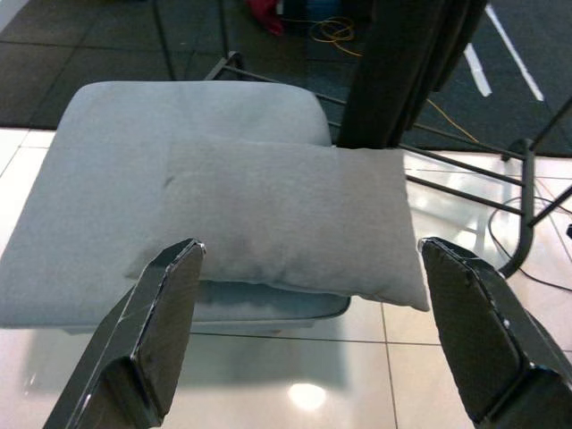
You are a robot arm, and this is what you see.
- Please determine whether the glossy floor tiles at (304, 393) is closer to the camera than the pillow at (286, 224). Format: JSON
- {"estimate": false}
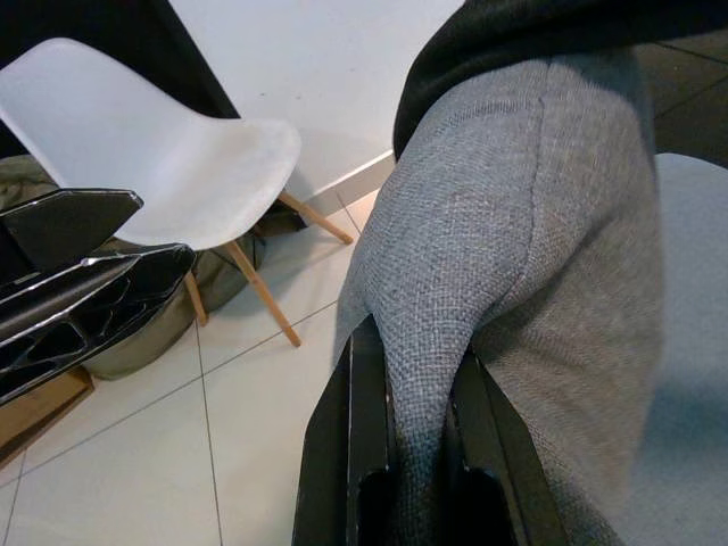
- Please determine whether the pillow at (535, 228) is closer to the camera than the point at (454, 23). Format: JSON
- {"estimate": true}
